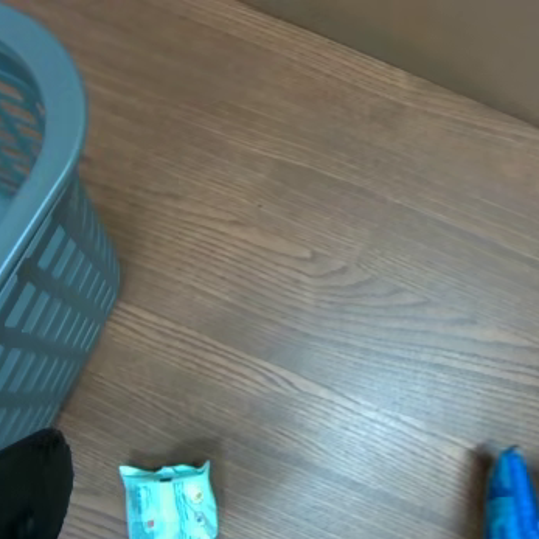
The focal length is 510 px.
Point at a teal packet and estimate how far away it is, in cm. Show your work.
Location: (166, 494)
Edges: (128, 514), (216, 510)
Size in pixels = sqrt((216 - 128)^2 + (514 - 510)^2) = 88 px
Physical size ≈ 7.2 cm
Depth = focal length * physical size / size in pixels = 510 * 7.2 / 88 = 41.7 cm
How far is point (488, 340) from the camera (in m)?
0.519
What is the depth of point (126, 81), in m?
0.548
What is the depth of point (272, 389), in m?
0.477
